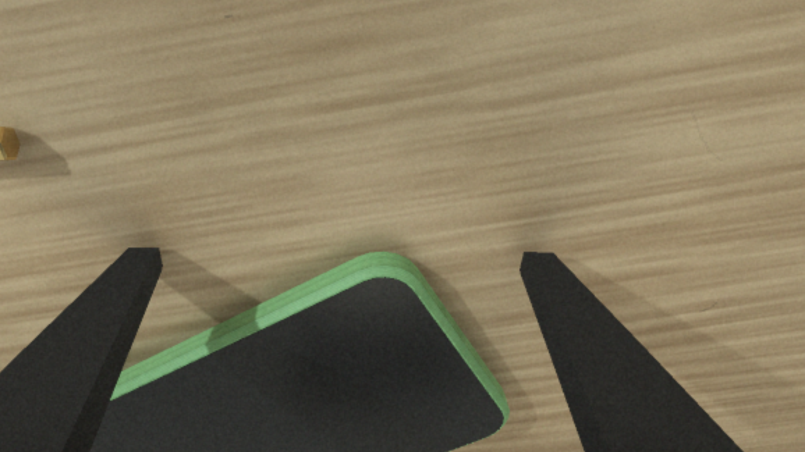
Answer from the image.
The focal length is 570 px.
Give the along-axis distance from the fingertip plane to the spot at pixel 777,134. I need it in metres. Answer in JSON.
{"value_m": 0.005}
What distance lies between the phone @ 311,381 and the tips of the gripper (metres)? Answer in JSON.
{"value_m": 0.036}
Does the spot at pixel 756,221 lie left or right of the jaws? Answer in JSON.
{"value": "right"}
